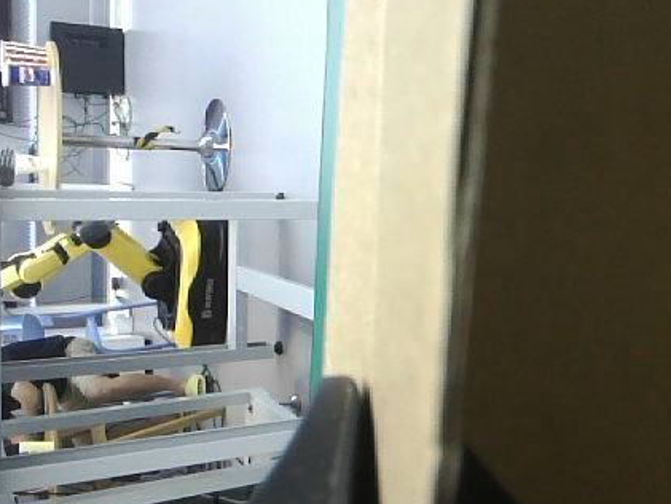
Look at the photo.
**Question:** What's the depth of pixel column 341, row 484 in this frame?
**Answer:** Its depth is about 0.09 meters.

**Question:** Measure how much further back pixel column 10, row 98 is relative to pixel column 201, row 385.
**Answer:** Around 0.85 meters, I think.

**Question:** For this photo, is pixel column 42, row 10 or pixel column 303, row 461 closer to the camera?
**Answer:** Should be pixel column 303, row 461.

